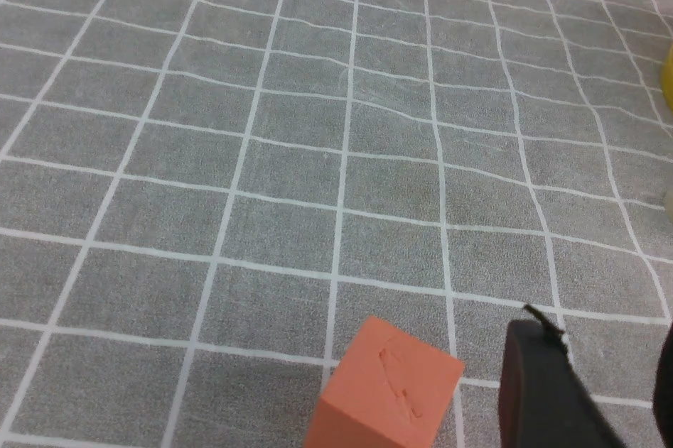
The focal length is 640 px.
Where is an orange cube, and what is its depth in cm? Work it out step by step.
Location: (387, 394)
Endpoints: (330, 380), (438, 426)
Span in pixels = sqrt((438 - 330)^2 + (426 - 380)^2) = 117 px
True span: about 3.3 cm
Depth = focal length * true span / span in pixels = 640 * 3.3 / 117 = 18.1 cm
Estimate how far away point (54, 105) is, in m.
0.287
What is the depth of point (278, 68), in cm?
34.4
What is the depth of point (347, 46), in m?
0.375
